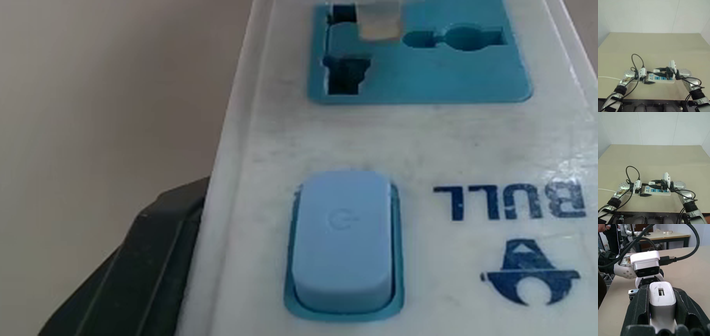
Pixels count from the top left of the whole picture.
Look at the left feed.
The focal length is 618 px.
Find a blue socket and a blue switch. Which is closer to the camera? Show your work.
Blue socket: at (421, 53), depth: about 9.4 cm
Blue switch: at (346, 245), depth: about 6.6 cm
Depths: 6.6 < 9.4
Answer: blue switch
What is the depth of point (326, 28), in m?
0.099
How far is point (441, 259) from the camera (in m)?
0.068
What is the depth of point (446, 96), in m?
0.087
